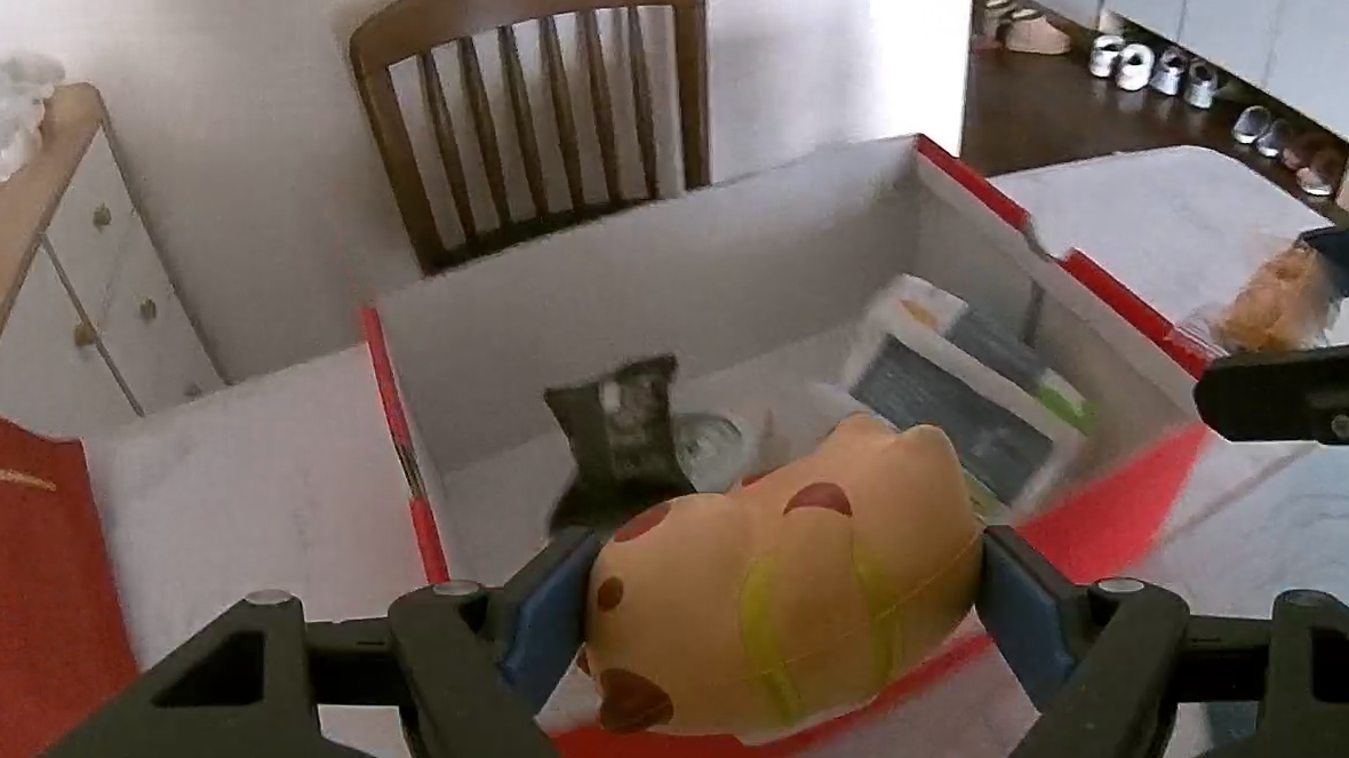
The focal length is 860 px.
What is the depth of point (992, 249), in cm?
39.2
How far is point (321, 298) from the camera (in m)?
1.099
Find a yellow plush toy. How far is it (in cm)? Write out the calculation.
Location: (768, 606)
Edges: (595, 679), (971, 508)
Size in the image = √((971 - 595)² + (679 - 508)²) = 413 px
True size ≈ 6.7 cm
Distance from the camera = focal length × true size / size in the image = 860 × 6.7 / 413 = 14.0 cm
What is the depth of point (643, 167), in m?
1.160
